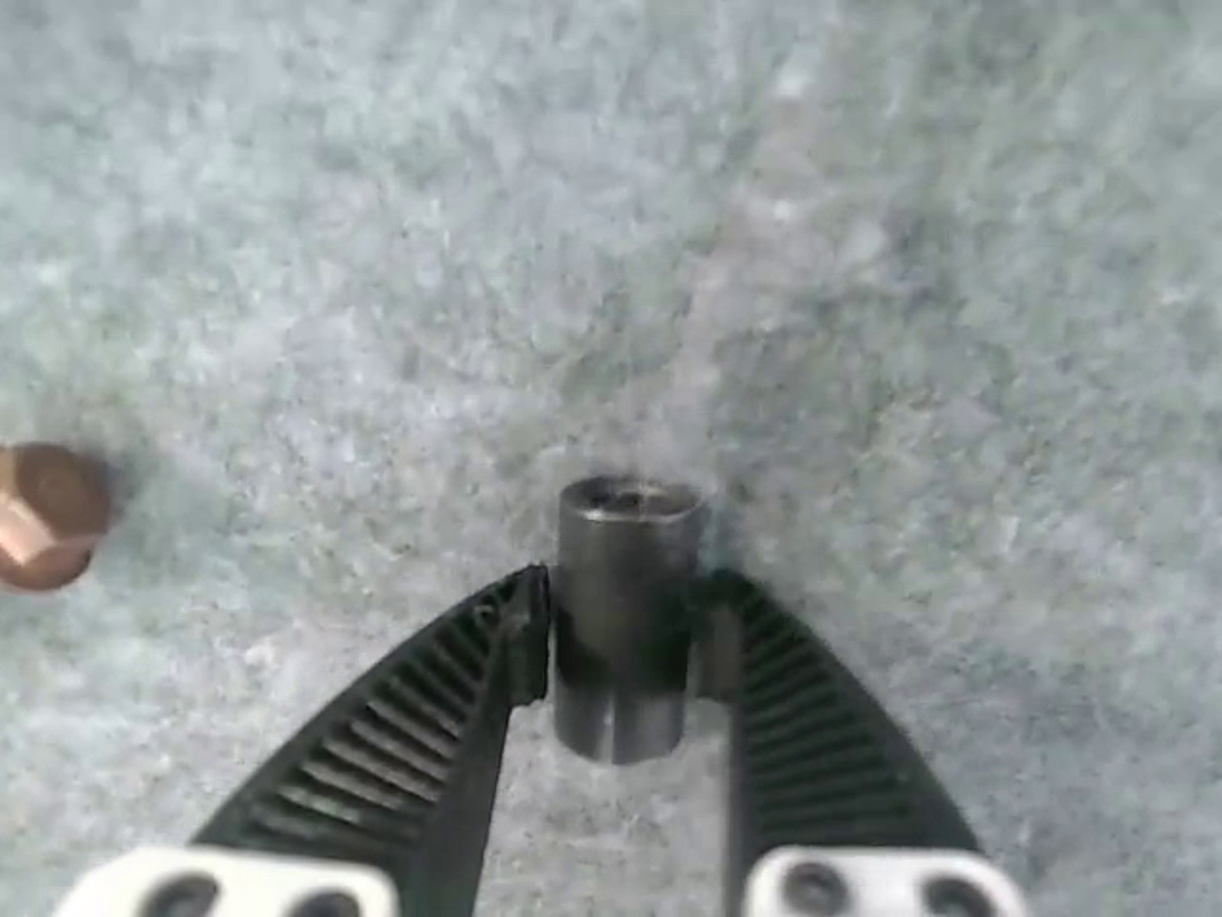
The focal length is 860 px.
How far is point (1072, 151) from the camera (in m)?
0.11
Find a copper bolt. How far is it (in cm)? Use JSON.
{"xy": [42, 512], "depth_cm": 10.6}
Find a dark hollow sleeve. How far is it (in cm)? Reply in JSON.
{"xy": [627, 658], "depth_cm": 11.1}
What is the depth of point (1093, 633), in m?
0.12
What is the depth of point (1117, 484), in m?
0.12
